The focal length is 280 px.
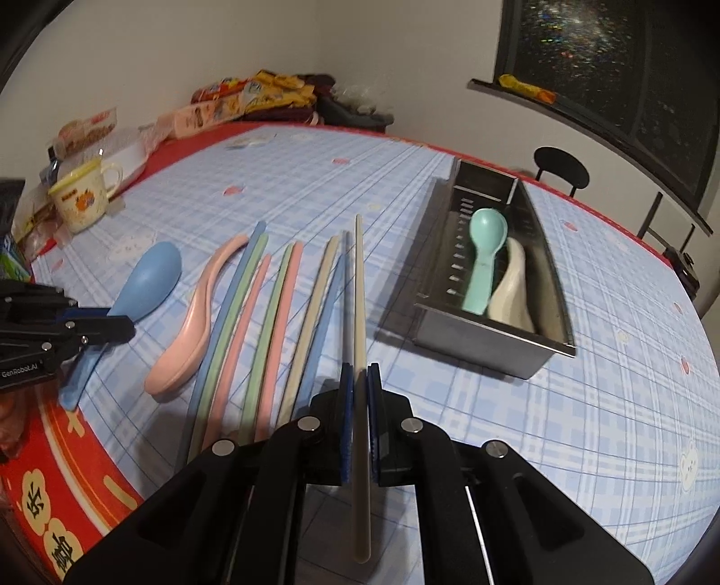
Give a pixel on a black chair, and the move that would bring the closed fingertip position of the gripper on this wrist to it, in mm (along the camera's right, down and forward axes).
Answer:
[560,171], offset (770, -524, 634)

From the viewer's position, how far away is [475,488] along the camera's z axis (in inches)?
2.38

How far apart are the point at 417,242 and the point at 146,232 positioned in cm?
28.7

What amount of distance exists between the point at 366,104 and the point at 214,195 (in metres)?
0.886

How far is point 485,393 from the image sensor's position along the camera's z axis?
0.141 metres

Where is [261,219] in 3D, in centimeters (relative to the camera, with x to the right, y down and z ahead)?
(-9.4, -7.7, 24.9)

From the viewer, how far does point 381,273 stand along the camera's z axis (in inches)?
8.09

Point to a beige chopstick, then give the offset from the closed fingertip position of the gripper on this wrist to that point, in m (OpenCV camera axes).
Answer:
(359, 288), offset (-0.001, -0.043, 0.044)

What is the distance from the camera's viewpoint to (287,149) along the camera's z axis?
1.351ft

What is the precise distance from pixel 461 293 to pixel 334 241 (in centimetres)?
10.8

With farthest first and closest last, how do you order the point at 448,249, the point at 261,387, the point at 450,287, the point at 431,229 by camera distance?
the point at 431,229 > the point at 448,249 > the point at 450,287 > the point at 261,387

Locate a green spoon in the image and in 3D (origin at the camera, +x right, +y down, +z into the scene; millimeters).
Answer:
[484,243], at (109, -48, 220)

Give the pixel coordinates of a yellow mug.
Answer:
(83,198)

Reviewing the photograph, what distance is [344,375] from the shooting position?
0.366 feet

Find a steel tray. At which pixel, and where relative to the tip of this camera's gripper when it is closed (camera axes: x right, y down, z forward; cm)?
[495,356], offset (7.7, -0.4, 1.3)

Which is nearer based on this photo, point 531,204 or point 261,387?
point 261,387

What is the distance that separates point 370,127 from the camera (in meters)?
0.951

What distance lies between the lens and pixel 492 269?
0.609 feet

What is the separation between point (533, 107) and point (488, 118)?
0.722 feet

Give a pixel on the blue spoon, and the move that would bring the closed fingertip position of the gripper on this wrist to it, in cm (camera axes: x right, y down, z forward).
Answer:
(149, 281), offset (-14.5, -4.9, 2.1)

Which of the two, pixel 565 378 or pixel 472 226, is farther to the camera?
pixel 472 226

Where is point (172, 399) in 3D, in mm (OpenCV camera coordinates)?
(-105, 57, 123)

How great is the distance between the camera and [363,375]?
12.6cm
